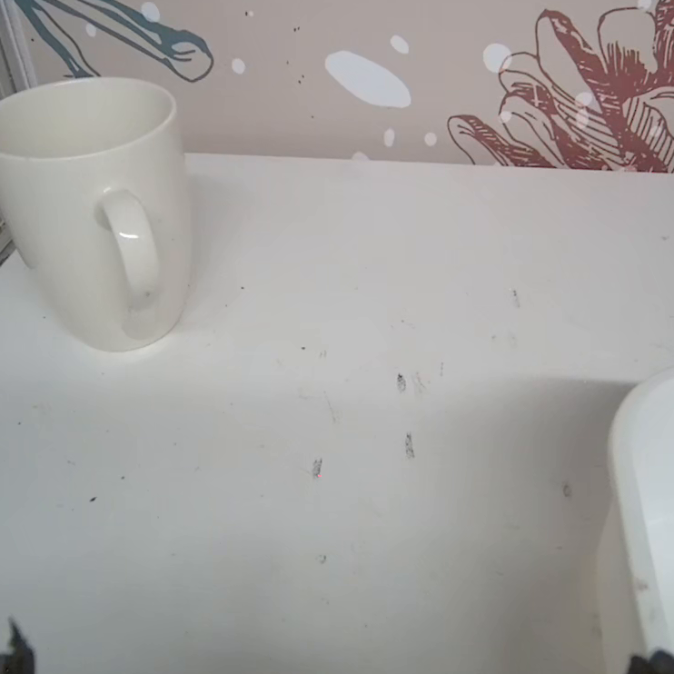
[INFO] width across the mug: 0.074 metres
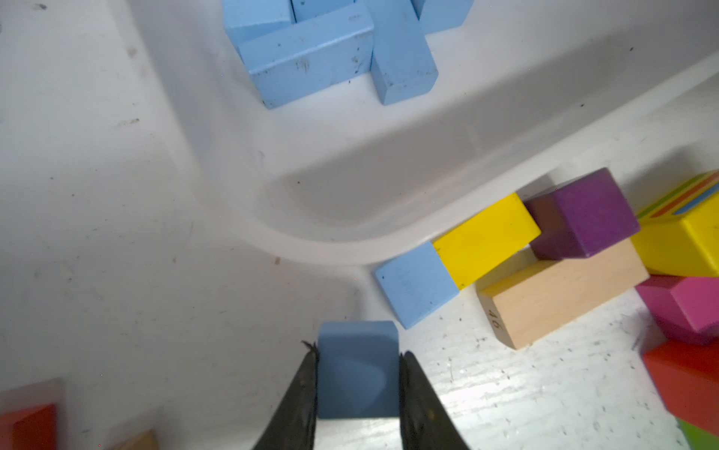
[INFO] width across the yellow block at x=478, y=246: 0.024 metres
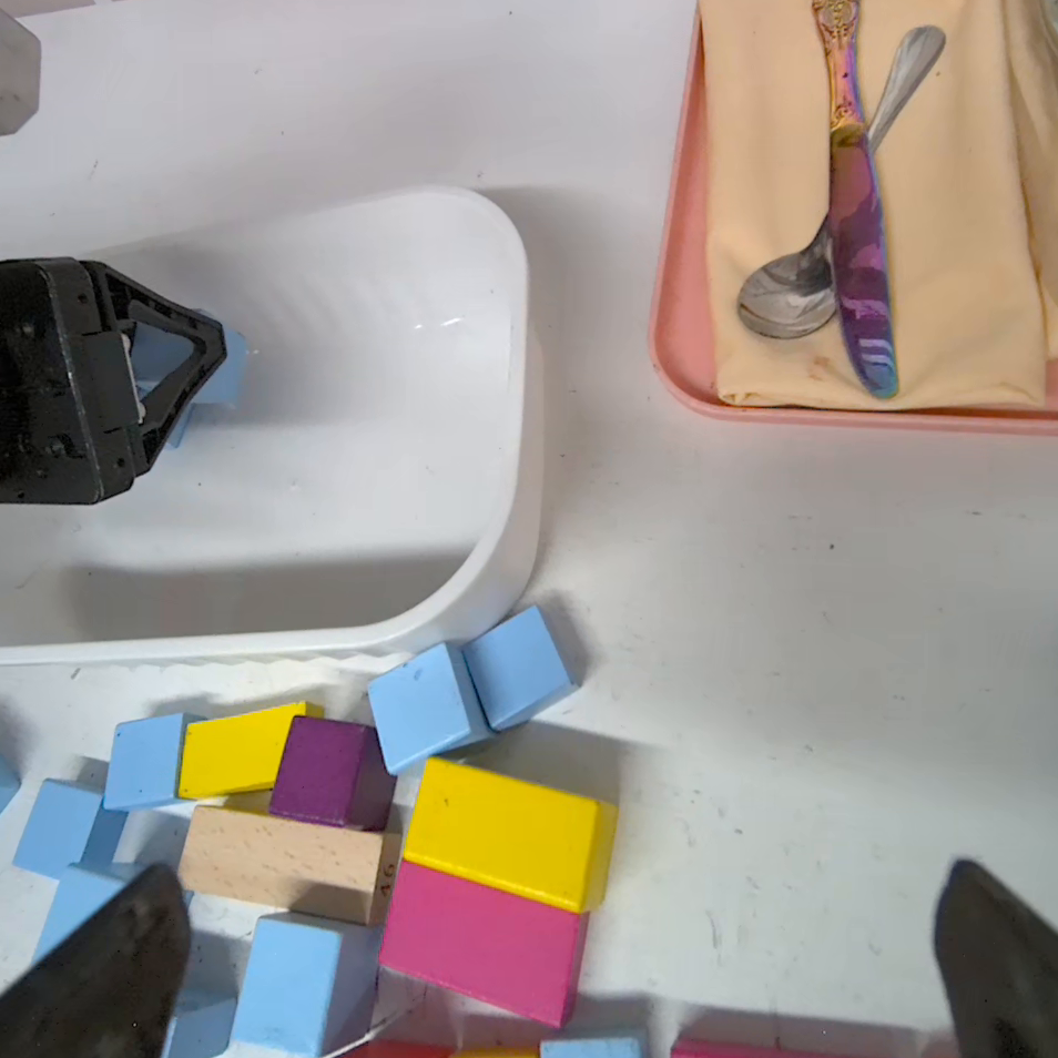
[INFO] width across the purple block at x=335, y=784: 0.038 metres
